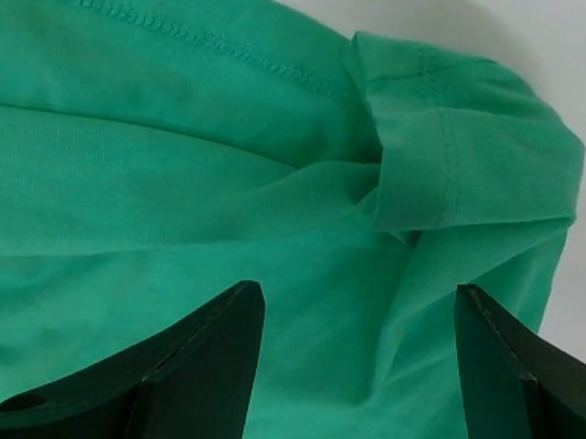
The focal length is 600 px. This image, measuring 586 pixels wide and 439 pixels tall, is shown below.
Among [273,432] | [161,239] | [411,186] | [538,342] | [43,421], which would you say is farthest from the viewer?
[273,432]

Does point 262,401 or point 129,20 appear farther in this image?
point 262,401

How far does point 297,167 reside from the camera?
0.188 meters

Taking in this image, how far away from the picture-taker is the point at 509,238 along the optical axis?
0.519 ft

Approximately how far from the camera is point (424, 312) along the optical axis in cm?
20.5

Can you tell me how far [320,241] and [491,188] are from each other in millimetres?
68

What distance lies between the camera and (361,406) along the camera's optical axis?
0.208 m

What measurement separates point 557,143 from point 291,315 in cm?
10.4

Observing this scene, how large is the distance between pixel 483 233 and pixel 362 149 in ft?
0.157

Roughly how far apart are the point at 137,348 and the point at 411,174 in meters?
0.076

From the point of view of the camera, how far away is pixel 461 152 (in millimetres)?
148

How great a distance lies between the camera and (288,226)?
0.172 meters

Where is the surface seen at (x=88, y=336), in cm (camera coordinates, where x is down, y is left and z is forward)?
(3.7, 6.4, 19.9)

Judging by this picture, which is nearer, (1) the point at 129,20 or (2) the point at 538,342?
(2) the point at 538,342

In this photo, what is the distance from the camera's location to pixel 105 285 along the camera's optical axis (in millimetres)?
195

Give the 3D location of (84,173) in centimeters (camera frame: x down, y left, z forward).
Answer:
(-1.3, 5.7, 17.5)

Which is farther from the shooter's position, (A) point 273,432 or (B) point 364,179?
(A) point 273,432

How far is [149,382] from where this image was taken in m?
0.087

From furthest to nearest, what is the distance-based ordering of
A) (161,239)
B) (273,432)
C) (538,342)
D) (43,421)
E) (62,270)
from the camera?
(273,432) → (62,270) → (161,239) → (538,342) → (43,421)

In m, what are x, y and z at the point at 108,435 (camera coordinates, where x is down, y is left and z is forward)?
(0.025, 0.021, 0.071)

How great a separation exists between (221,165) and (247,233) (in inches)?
0.92

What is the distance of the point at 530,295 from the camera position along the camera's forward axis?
206 mm

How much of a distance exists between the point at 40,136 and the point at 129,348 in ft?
0.304
